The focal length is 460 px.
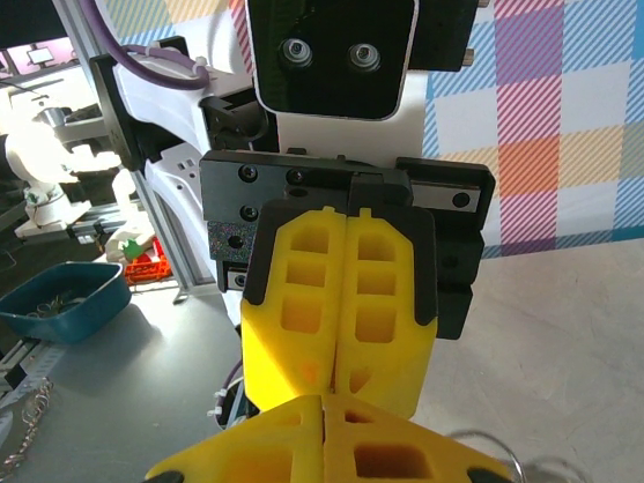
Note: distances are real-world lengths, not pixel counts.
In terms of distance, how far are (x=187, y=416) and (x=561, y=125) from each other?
656 mm

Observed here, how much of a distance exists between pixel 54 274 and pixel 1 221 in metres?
3.027

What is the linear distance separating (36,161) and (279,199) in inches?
41.51

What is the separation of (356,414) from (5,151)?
3.657 feet

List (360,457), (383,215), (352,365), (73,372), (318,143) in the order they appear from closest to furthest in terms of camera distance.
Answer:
(360,457) < (352,365) < (383,215) < (318,143) < (73,372)

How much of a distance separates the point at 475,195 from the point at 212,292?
0.703 m

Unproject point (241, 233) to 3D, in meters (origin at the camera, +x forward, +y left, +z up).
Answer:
(0.164, 0.029, 0.003)

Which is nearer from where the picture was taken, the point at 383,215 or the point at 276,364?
the point at 276,364

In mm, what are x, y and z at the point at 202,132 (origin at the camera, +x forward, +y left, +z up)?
(311, 81, 75)

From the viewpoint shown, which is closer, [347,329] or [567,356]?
[347,329]

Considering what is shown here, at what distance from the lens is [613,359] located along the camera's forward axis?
1.637 ft

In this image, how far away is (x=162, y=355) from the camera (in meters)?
0.677

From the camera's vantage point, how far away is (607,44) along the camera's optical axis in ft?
2.006

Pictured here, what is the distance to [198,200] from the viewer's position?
46.3 centimetres

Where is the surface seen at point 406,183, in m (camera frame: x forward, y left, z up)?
(0.144, -0.026, 0.018)

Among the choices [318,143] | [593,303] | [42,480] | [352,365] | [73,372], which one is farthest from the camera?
[73,372]

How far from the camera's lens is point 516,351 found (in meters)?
0.540

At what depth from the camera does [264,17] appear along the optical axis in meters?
0.117

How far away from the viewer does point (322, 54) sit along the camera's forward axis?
12.3cm

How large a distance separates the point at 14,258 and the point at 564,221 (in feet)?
11.606

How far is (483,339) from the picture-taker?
569 millimetres

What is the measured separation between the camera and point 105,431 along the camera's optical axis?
22.15 inches
